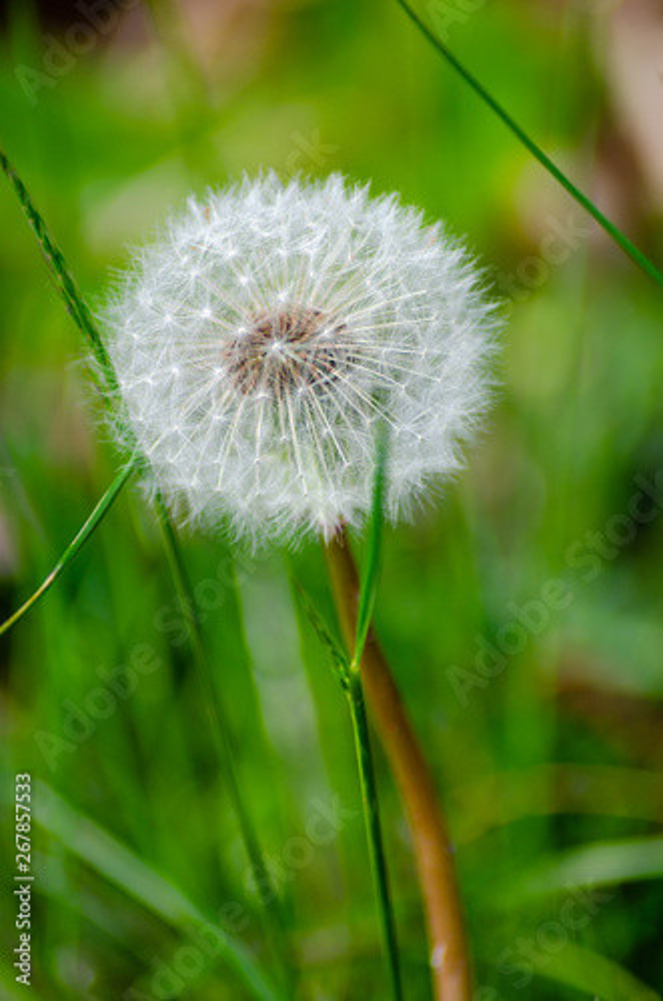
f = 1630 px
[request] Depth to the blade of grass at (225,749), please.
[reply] 20.1cm
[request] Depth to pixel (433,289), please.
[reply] 18.9cm
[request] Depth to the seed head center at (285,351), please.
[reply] 18.0cm
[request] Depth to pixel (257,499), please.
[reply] 18.3cm
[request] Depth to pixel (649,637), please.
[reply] 29.5cm
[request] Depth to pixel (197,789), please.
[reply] 27.2cm
